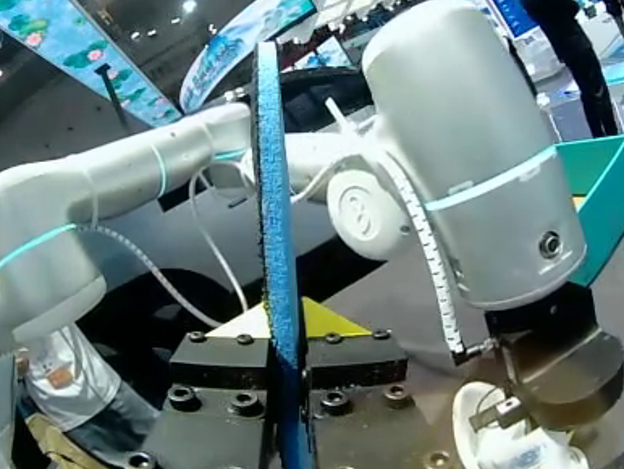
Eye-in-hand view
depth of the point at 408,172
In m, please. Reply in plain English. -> It's roughly 0.21 m from the lens.
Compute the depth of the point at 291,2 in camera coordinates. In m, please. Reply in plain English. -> Looks like 6.10 m.
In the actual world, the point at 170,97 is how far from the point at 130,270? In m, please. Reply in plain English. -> The distance is about 5.54 m.
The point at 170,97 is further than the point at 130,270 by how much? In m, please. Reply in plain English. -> It's 4.16 m deeper.
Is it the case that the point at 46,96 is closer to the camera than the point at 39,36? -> No
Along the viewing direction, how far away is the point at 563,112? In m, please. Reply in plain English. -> I'd estimate 3.46 m.
